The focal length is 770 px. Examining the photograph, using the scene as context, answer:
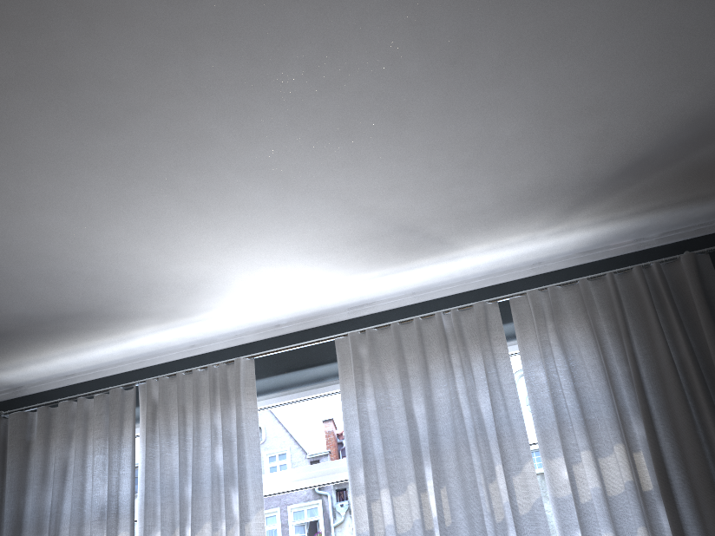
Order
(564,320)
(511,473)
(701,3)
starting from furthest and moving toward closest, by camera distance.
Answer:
(564,320), (511,473), (701,3)

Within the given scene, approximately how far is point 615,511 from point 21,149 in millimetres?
2668

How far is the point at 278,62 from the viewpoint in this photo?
2479 mm

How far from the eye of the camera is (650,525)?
3051 mm

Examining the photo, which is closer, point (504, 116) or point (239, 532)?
point (504, 116)

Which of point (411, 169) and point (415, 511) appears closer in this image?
point (411, 169)

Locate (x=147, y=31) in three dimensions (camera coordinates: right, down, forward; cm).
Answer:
(-62, -70, 231)

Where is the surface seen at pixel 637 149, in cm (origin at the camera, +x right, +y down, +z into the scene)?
(114, -48, 312)

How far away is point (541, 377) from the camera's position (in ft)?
11.4

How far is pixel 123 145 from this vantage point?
2753mm

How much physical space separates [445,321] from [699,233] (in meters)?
1.31

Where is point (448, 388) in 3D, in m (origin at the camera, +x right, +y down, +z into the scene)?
(0.43, 0.57, 3.58)

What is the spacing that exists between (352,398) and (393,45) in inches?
72.7

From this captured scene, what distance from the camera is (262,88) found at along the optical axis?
2576 mm

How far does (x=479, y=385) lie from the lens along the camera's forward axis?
11.7 feet

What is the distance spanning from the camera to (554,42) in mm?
2535

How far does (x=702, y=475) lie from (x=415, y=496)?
1.21 m

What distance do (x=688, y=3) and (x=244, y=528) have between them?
2.82m

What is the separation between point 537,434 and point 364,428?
31.4 inches

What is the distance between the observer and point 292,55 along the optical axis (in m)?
2.46

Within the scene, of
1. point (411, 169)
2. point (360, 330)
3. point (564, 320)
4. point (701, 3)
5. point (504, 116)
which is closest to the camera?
point (701, 3)

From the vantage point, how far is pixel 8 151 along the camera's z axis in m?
2.72

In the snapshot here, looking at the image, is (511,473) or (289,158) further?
(511,473)
